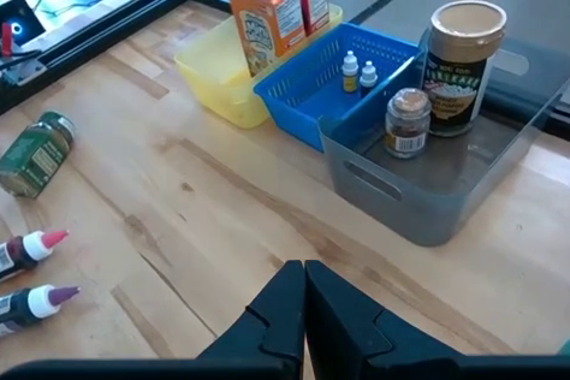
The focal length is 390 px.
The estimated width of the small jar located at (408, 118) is 39 millimeters.
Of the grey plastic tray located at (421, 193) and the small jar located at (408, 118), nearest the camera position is the grey plastic tray.
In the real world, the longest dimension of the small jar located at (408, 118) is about 67 millimeters.
